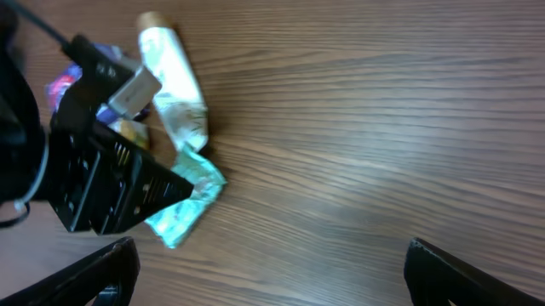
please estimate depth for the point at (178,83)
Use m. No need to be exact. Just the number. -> 0.37
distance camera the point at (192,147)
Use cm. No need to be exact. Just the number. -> 35
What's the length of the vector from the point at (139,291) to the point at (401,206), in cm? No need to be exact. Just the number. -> 39
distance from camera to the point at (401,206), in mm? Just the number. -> 284
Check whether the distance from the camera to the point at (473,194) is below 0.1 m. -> nope
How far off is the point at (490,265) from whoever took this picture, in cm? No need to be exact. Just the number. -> 25
